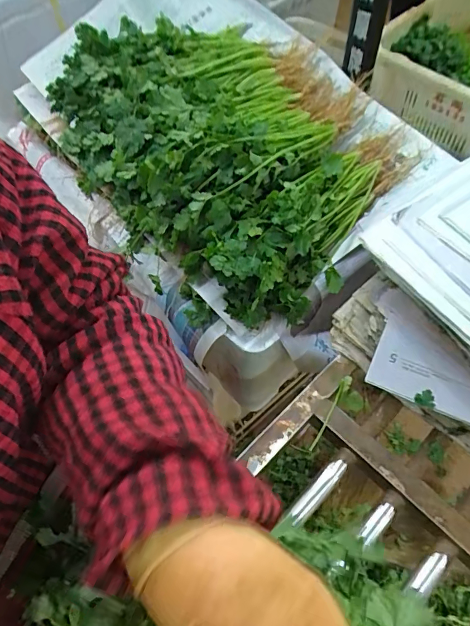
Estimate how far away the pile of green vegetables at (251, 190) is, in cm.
54.5
